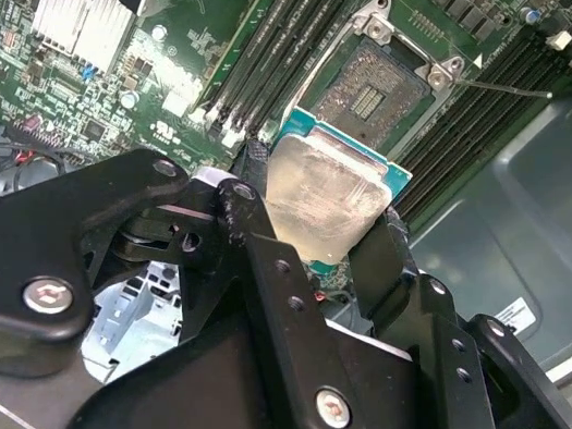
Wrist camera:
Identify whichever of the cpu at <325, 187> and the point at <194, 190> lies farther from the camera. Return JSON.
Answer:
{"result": "cpu at <325, 187>"}
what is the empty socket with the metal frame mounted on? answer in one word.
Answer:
motherboard
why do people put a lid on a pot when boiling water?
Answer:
it traps the heat so the water boils faster.
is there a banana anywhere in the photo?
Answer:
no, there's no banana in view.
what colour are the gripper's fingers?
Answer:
black
